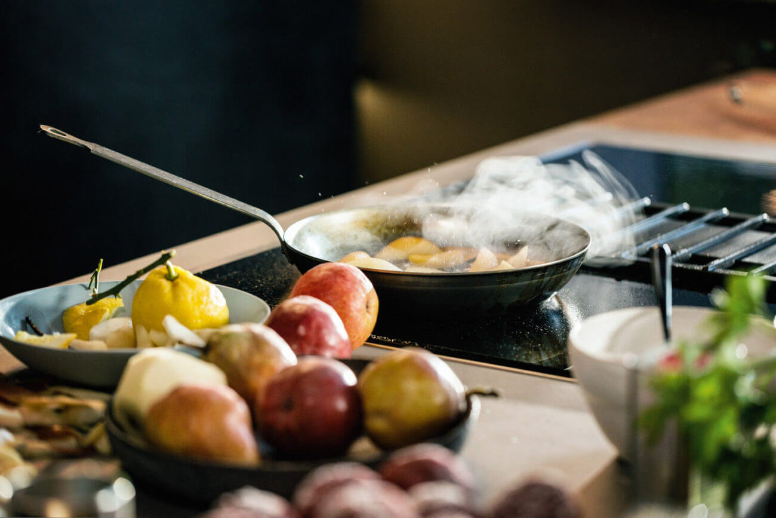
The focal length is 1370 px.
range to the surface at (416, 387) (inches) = 37.0
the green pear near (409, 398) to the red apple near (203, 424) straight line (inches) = 5.6
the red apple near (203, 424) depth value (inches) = 35.5
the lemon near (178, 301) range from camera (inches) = 44.4
